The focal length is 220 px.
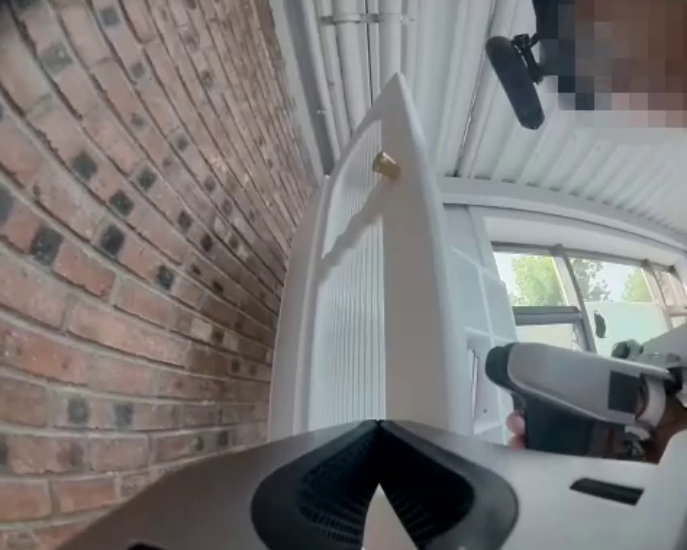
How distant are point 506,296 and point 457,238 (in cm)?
64.1

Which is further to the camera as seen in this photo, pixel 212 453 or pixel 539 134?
pixel 539 134

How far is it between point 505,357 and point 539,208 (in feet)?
6.943

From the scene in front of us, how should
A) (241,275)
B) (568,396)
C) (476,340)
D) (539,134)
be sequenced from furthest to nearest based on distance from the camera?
(539,134) > (476,340) > (241,275) > (568,396)

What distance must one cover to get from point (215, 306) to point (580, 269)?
281.3 centimetres

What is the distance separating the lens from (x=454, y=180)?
61.29 inches

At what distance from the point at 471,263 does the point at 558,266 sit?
165.2 cm

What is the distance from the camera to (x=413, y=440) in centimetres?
6.7

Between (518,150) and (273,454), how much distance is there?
6.720 ft

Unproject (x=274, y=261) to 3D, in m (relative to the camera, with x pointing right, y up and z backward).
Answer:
(-0.248, 0.049, -0.797)

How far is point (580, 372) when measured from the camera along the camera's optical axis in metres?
0.061

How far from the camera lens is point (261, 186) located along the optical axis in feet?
2.351

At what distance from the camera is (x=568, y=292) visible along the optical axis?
134.8 centimetres

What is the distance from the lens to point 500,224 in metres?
1.518

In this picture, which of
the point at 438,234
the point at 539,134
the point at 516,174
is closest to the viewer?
the point at 438,234

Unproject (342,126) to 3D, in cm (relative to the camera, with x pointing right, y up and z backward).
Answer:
(-2.5, 74.4, -103.2)

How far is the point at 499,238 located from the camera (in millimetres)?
1663

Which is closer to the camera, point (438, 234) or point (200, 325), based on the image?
point (438, 234)

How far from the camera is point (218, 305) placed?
49.9cm

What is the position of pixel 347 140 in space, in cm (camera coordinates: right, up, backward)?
(0.0, 70.8, -109.3)

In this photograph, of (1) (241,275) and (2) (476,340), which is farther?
(2) (476,340)

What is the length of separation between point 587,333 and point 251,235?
2.361m

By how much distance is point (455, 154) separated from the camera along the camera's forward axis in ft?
4.749
